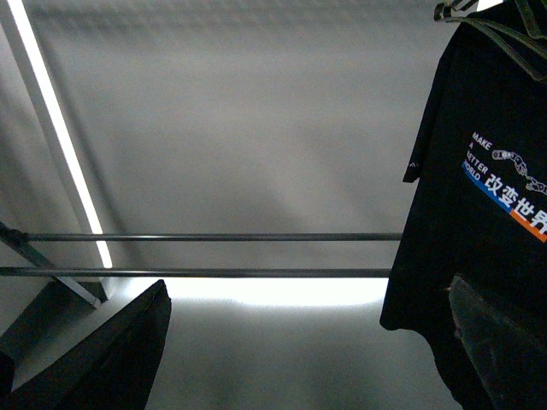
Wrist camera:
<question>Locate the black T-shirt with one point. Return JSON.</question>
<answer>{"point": [487, 214]}</answer>
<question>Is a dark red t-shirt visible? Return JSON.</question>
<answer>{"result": false}</answer>
